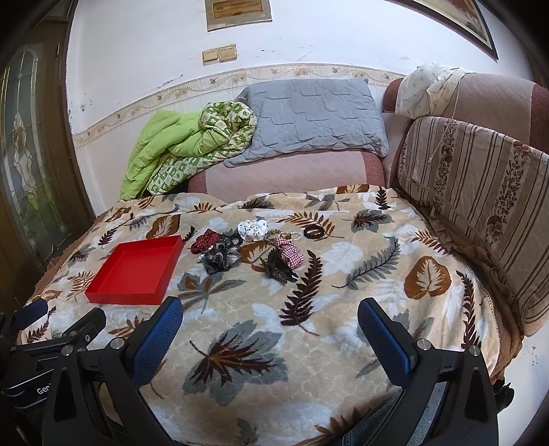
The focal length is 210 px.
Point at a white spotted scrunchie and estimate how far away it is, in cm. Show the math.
Position in the image: (253, 229)
Endpoints: (237, 232), (268, 228)
Size in the image = √((268 − 237)² + (232 − 228)²) = 31 px
Physical size ≈ 8.4 cm
Depth = focal length × physical size / size in the image = 210 × 8.4 / 31 = 56.9 cm
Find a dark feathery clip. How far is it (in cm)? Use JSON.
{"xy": [278, 269], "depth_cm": 44.5}
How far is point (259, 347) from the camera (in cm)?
29.6
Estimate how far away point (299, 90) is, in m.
0.723
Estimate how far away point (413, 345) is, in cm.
6.4
